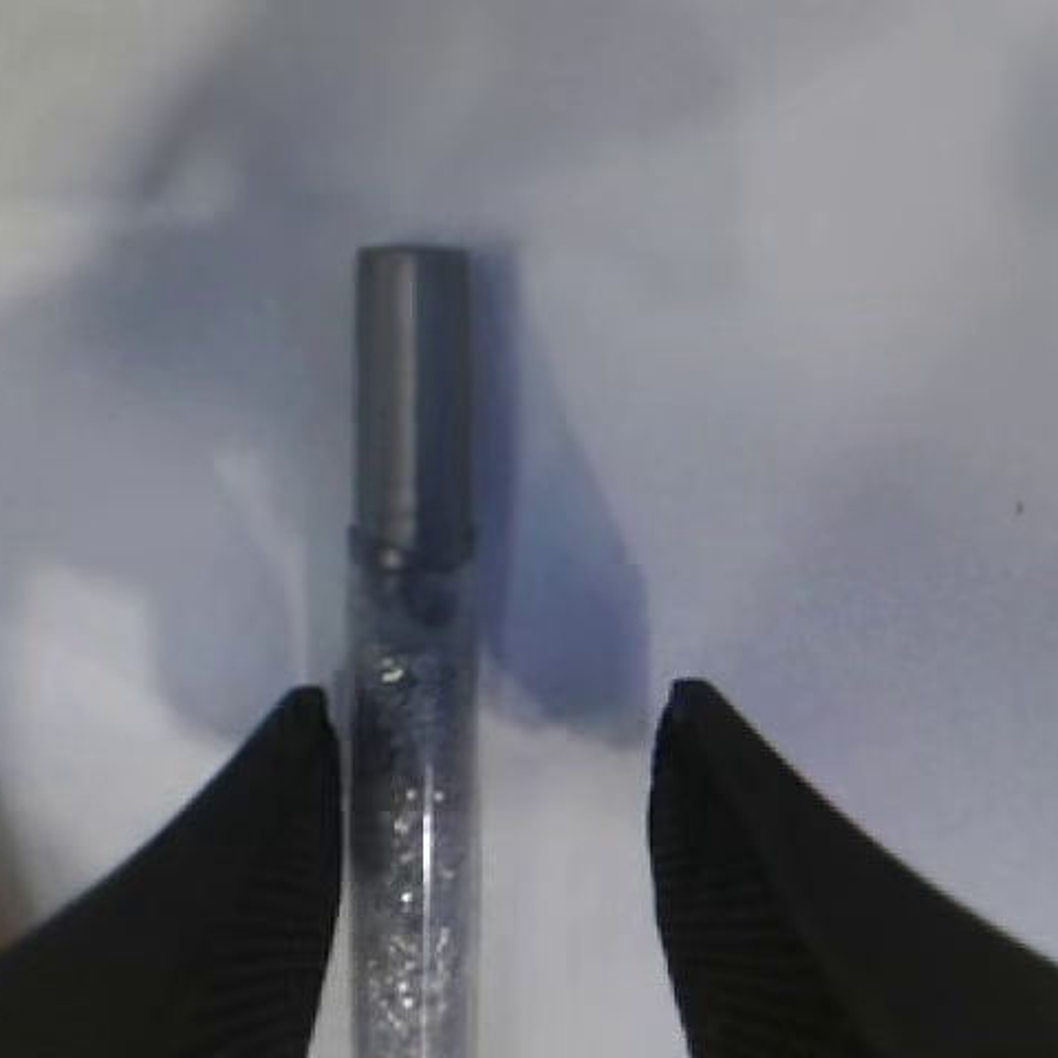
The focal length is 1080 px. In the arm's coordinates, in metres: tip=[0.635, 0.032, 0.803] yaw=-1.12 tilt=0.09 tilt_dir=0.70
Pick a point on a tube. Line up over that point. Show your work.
Tube: pixel (413, 554)
Where the gripper would land: (490, 701)
Error right in the picture ≈ -0.008 m
Error up in the picture ≈ 0.020 m
Picture right, in the arm's axes = (cos(yaw), sin(yaw)) = (cos(-1.12), sin(-1.12)) = (0.436, -0.900)
Picture up, in the arm's axes = (-sin(yaw), cos(yaw)) = (0.900, 0.436)
Move = error right × picture right + error up × picture up = -0.008 × (0.436, -0.900) + 0.020 × (0.900, 0.436) = (0.015, 0.016) m
Goal = tip + move = (0.635, 0.032) + (0.015, 0.016) = (0.650, 0.048) m
Distance to move = √(0.015² + 0.016²) = 0.022 m
Lined up already (within 0.02 m)? 0.022 ≥ 0.02, so no
